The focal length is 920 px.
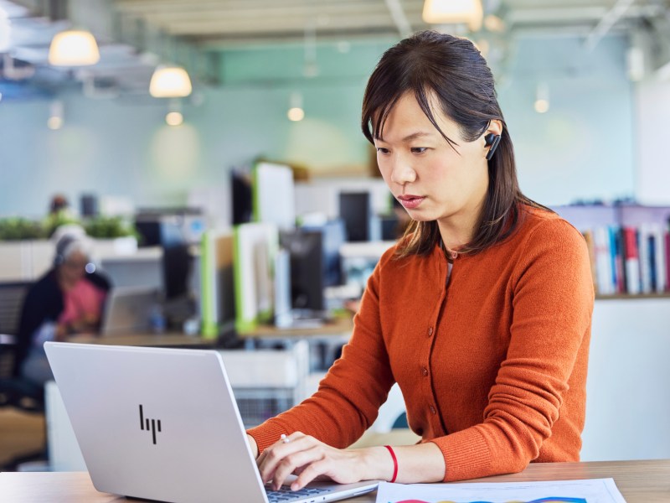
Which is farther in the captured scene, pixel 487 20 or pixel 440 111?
pixel 487 20

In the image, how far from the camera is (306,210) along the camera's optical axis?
9.37 metres

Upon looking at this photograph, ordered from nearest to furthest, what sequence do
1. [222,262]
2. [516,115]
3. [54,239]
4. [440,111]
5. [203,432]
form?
[203,432] → [440,111] → [222,262] → [54,239] → [516,115]

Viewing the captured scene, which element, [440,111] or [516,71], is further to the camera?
[516,71]

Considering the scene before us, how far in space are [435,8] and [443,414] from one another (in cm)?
455

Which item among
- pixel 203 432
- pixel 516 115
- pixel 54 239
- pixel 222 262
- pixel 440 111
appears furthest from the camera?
pixel 516 115

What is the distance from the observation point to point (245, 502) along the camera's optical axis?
1.17 meters

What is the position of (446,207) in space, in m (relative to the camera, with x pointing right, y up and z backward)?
(0.18, 0.07, -1.50)

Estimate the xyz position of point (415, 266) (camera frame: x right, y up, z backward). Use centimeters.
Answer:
(15, -3, -172)

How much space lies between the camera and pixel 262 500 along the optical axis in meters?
1.16

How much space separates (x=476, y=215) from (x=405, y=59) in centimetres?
31

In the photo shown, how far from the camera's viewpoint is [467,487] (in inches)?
50.8

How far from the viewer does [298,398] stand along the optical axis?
3734mm

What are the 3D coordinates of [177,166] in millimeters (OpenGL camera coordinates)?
(-2354, 1268, -13780)

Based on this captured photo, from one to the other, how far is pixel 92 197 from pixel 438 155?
37.1 feet

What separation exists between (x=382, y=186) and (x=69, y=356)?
33.8ft

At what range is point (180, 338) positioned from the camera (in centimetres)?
397

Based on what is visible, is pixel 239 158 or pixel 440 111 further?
pixel 239 158

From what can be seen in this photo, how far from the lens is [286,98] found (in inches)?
530

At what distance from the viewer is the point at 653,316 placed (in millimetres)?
3205

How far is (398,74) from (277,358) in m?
2.28

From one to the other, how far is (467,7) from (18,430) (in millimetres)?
3821

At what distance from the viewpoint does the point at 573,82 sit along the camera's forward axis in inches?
510
